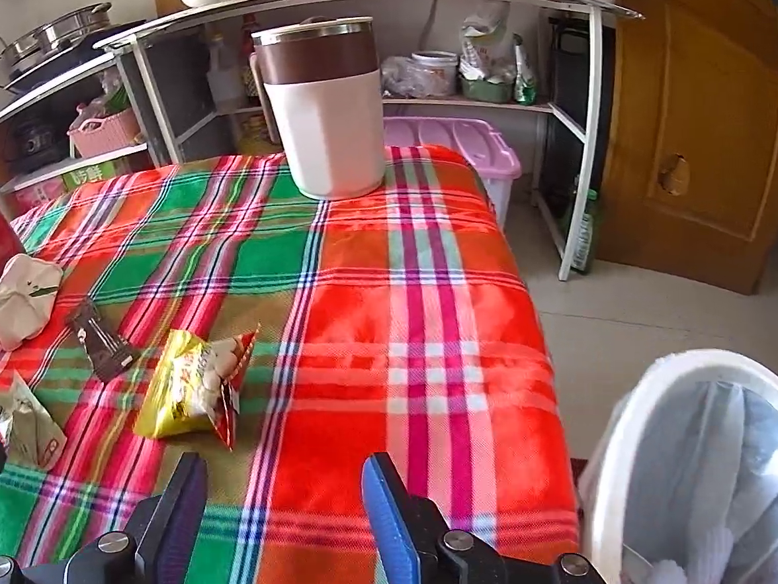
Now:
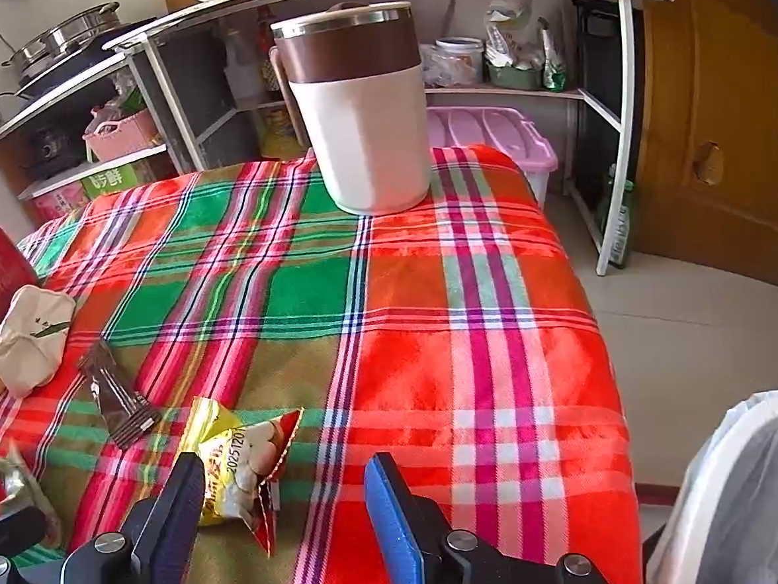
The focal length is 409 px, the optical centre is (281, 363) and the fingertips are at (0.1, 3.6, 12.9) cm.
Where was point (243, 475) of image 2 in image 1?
[209, 378]
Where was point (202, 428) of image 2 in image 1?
[176, 351]
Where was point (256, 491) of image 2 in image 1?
[219, 390]
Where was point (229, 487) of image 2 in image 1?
[197, 389]
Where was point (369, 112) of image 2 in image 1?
[330, 111]
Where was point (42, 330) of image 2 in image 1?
[32, 291]
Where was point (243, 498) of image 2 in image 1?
[208, 396]
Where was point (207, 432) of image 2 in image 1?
[181, 351]
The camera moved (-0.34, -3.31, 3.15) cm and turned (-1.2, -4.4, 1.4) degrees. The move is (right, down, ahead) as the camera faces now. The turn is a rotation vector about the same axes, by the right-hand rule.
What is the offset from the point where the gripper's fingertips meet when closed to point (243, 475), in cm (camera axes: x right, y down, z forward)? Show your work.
Match in image 1: (209, 378)
Lens distortion: small
With the camera's turn undone = (209, 378) rotated by (1.2, 4.4, -1.4) degrees = (241, 371)
Shift in y = 371 - 475 = -104 px
Pixels from centre = 371 - 363 = 8 px
Depth = (focal length * move down - pixels from centre * move ahead) / shift = (409 * (-3.31) - 8 * 3.15) / (-104) = (-1353.79 - 25.2) / (-104) = -1378.99 / (-104) = 13.3 cm
Right of the camera ≈ -1.3 cm
Down from the camera ≈ 3.8 cm
Offset = (right, down, depth) - fingertips = (-1.3, 3.8, 13.3) - (0.1, 3.6, 12.9) = (-1.4, 0.2, 0.4) cm
Is that point where the fingertips would close? yes
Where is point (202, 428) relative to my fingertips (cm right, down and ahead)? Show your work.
Match in image 1: (176, 351)
Lens distortion: small
With the camera's turn undone = (176, 351) rotated by (1.2, 4.4, -1.4) degrees = (208, 345)
Shift in y = 345 - 428 = -83 px
Pixels from centre = 345 - 363 = -18 px
Depth = (focal length * move down - pixels from centre * move ahead) / shift = (409 * (-3.31) - (-18) * 3.15) / (-83) = (-1353.79 - (-56.7)) / (-83) = -1297.09 / (-83) = 15.6 cm
Right of the camera = (x - centre x) * depth / focal length = (202 - 281) * 15.6 / 409 = -3.0 cm
Down from the camera = (y - centre y) * depth / focal length = (428 - 363) * 15.6 / 409 = 2.5 cm
Offset = (right, down, depth) - fingertips = (-3.0, 2.5, 15.6) - (0.1, 3.6, 12.9) = (-3.1, -1.1, 2.7) cm
Is that point where the fingertips would close? no
